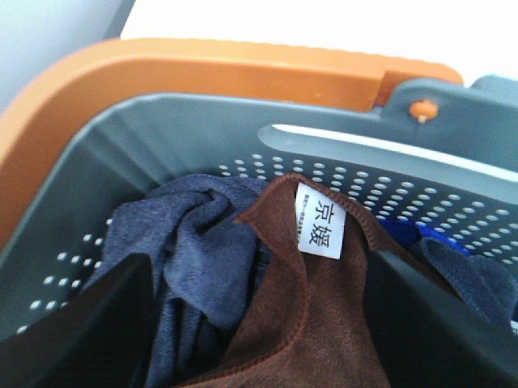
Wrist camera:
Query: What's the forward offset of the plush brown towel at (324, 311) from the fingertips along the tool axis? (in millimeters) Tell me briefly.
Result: Roughly 61 millimeters ahead of the tips.
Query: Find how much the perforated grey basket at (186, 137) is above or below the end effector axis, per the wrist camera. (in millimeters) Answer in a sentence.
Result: That's 23 millimeters up, gripper frame.
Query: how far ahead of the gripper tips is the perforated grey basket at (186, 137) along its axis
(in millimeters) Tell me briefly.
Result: 79 millimeters ahead.
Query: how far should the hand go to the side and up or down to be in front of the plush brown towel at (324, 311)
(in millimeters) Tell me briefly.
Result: Approximately 34 millimeters right and 62 millimeters down.
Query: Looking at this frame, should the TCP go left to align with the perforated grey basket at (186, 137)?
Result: Yep
